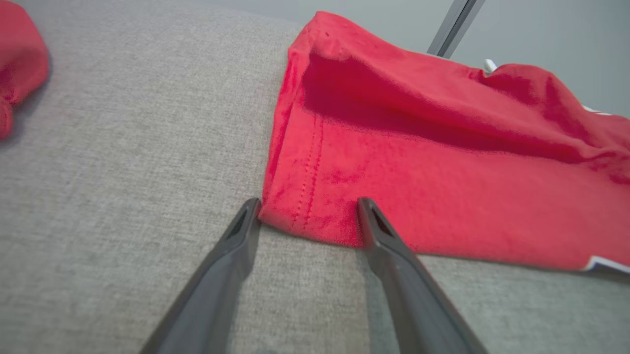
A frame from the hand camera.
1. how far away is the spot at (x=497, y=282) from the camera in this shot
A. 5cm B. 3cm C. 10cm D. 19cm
C
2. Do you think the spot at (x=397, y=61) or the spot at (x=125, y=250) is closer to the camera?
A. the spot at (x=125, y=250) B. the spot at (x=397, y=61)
A
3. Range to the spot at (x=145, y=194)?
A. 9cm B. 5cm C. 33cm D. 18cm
A
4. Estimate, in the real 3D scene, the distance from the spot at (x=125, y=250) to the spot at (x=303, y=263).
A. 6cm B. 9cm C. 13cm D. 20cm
A
